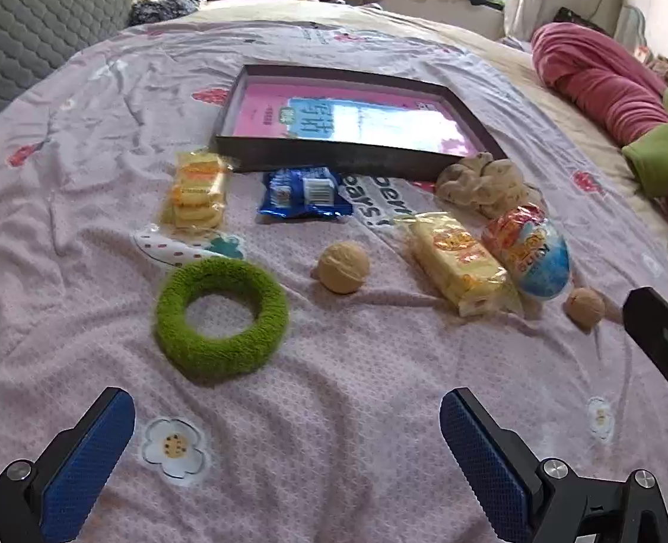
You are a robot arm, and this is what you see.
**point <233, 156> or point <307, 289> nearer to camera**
point <307, 289>

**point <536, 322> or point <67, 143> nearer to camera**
point <536, 322>

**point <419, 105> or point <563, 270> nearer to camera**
point <563, 270>

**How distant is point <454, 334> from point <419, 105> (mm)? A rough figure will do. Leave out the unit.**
389

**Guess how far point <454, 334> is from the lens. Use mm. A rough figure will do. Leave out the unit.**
209

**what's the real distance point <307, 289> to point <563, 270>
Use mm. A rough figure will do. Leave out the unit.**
175

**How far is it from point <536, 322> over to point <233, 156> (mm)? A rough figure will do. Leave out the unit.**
282

